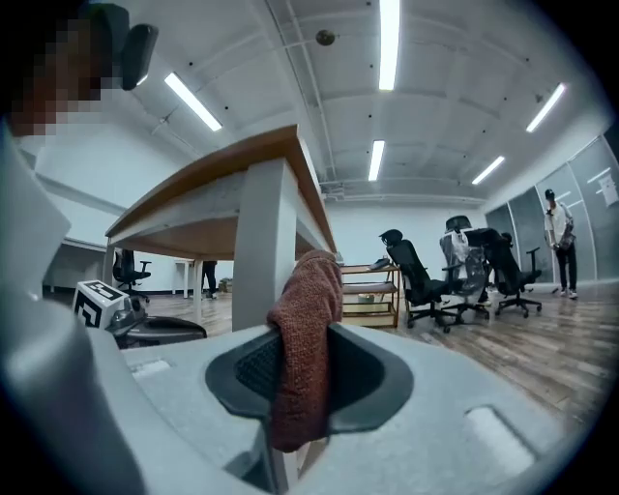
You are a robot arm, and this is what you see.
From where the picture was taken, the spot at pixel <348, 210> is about 4.35 metres away.
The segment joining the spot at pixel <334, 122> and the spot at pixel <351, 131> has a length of 0.46 metres.
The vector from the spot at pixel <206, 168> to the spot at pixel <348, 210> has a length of 4.53 metres.
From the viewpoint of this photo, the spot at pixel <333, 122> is 2.47 metres away.
